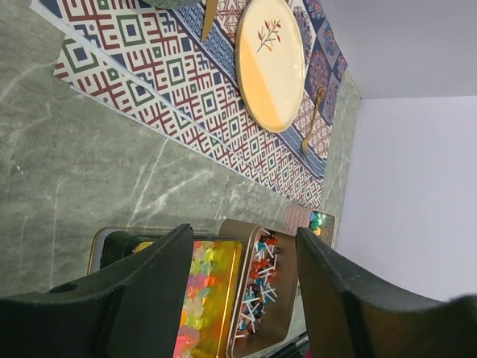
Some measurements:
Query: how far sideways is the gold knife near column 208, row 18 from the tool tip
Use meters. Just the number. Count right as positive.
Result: -0.056
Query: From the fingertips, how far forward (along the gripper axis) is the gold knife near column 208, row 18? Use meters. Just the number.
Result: 0.317
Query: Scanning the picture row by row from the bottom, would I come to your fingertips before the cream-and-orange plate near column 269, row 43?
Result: yes
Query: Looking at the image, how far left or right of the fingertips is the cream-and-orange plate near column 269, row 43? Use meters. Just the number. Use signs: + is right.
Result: +0.020
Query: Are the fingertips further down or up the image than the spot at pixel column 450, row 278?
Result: up
